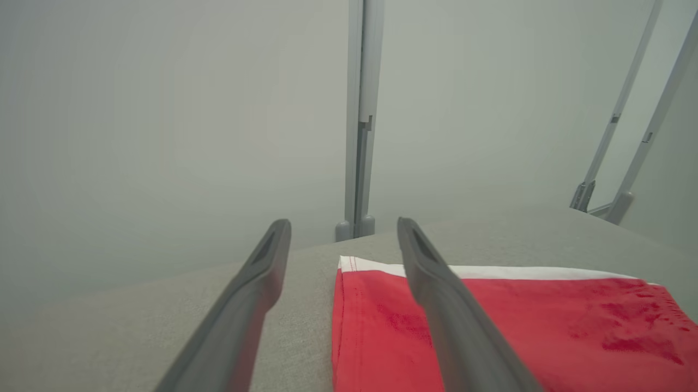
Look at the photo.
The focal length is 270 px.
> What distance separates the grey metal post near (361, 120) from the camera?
0.620 m
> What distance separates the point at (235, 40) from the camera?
0.452 m
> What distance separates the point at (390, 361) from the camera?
0.212 m
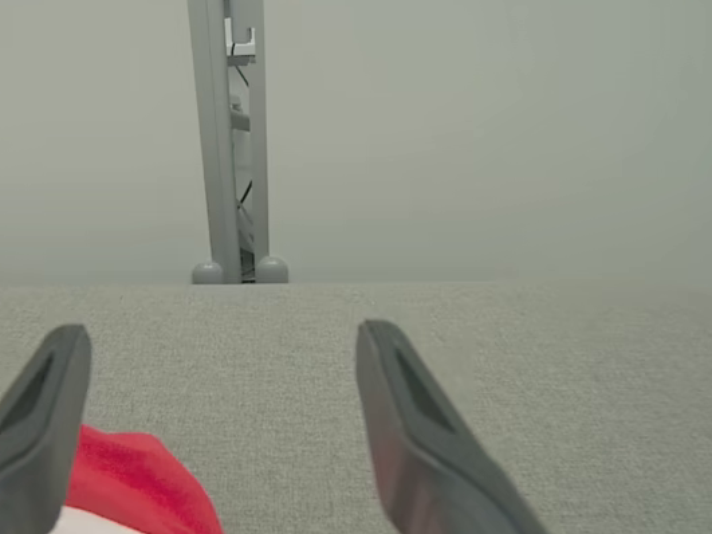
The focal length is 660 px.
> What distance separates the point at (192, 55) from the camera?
0.673 m
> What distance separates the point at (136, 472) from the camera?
0.217 m
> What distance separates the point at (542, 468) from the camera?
0.335 m
